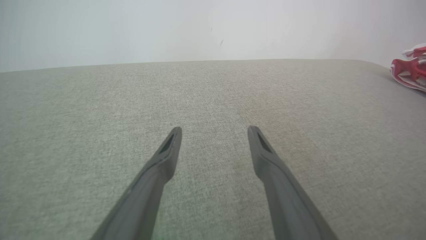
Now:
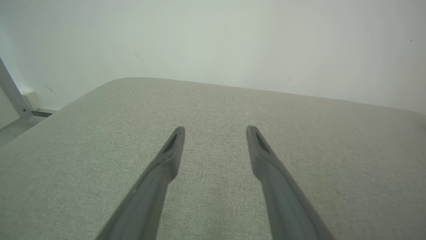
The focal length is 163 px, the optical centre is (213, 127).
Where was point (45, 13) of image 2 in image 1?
out of view
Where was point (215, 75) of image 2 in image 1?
[117, 53]
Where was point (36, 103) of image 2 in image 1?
out of view
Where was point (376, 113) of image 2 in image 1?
[330, 73]
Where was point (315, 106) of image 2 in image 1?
[256, 76]
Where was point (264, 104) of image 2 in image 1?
[175, 86]
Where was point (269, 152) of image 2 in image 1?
on the gripper
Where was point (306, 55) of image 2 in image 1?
[235, 9]
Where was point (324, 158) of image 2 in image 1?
hidden
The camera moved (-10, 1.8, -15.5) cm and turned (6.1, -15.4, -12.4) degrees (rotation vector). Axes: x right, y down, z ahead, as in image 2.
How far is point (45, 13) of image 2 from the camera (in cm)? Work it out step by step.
Match in image 1: out of view, so can't triangulate
Depth: about 57.4 cm
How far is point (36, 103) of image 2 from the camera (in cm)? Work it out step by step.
Match in image 1: out of view, so can't triangulate
Depth: about 79.5 cm
